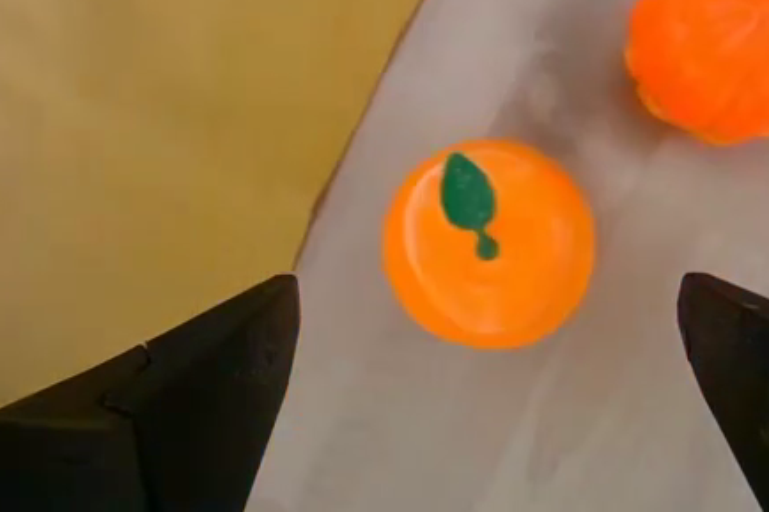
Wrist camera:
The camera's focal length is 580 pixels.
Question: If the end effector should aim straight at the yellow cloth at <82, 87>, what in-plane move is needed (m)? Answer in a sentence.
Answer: Go 0.118m to the left and 0.027m up.

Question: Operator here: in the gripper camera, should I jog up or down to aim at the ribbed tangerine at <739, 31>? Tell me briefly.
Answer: Up, toward the ribbed tangerine at <739, 31>.

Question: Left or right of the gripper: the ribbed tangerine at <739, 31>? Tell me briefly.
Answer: Should be right.

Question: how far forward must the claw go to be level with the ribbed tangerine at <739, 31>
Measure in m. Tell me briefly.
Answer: Approximately 0.034m.

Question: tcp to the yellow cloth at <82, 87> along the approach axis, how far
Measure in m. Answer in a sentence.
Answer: The yellow cloth at <82, 87> is 0.084m ahead.

